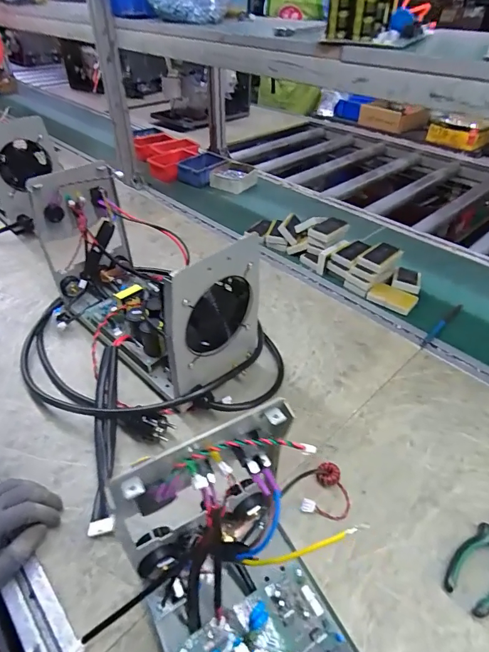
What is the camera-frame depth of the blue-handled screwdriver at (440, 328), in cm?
70.7
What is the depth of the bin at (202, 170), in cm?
120.4
